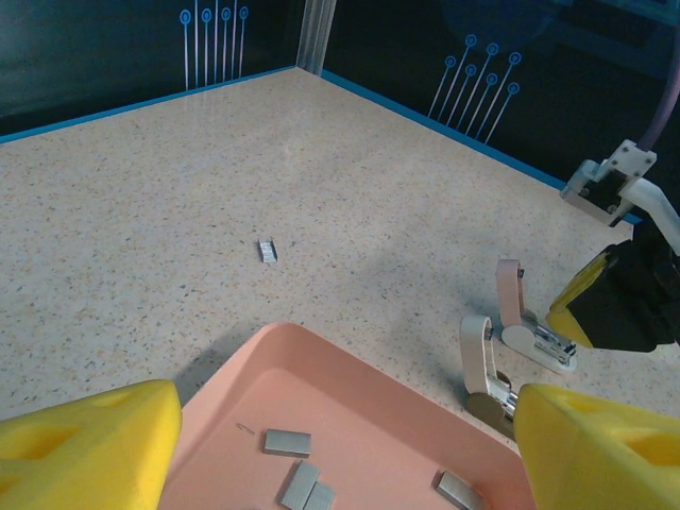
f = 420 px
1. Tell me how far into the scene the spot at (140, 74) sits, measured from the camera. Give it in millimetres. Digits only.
525
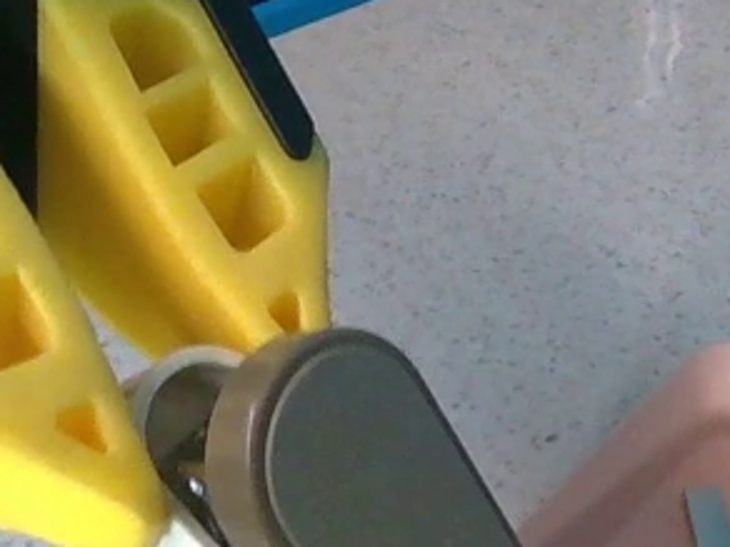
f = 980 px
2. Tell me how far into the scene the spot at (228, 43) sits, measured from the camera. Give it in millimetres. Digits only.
129
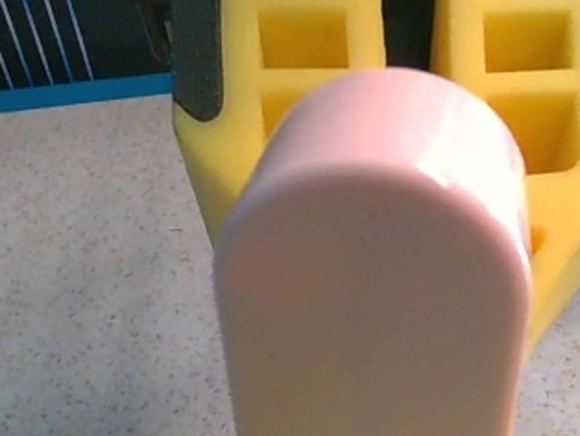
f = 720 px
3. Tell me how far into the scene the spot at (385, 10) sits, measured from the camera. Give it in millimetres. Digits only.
133
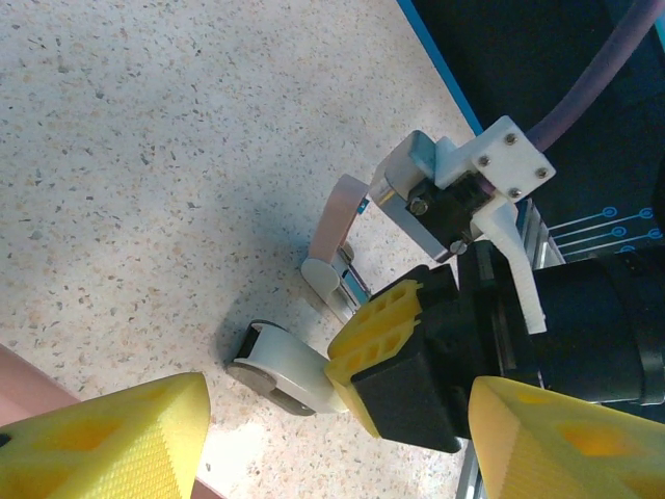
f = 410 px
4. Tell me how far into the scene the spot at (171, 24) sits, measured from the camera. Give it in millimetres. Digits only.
237
